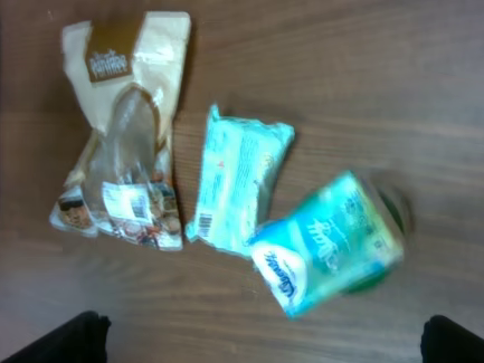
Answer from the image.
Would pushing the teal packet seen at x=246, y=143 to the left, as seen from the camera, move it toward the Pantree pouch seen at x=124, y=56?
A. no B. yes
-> B
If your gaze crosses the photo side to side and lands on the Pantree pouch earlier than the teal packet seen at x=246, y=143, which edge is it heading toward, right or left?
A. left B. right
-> B
